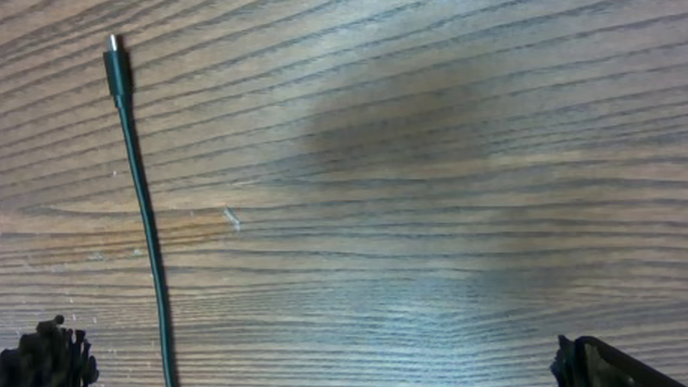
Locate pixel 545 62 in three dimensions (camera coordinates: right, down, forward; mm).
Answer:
(81, -53, 195)

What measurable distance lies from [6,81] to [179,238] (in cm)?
11.6

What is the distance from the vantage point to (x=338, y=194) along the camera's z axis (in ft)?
0.73

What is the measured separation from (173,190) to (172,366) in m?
0.10

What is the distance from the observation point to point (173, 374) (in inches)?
10.52

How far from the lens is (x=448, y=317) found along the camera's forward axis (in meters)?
0.23

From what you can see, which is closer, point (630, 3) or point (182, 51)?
point (630, 3)

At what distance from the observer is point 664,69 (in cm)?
19.0

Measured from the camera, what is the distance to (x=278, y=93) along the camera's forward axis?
21.5 centimetres

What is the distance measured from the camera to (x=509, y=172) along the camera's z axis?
0.21m

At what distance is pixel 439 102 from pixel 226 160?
0.333 feet

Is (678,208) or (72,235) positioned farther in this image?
(72,235)

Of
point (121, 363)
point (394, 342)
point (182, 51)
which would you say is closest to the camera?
point (182, 51)

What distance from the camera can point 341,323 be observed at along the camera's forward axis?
0.24 meters

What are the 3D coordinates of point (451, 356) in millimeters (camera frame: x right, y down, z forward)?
(52, 79, 238)

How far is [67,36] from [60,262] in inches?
4.70

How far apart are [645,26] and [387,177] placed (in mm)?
117

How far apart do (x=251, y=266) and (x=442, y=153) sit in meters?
0.11

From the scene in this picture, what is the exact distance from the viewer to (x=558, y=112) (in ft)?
0.66

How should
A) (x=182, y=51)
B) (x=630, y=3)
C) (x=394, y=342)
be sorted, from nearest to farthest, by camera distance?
(x=630, y=3) < (x=182, y=51) < (x=394, y=342)

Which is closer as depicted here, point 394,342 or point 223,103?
point 223,103

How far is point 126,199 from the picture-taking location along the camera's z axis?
0.24 meters

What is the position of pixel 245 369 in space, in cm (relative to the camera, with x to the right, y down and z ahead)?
(-5.3, 9.4, 25.9)
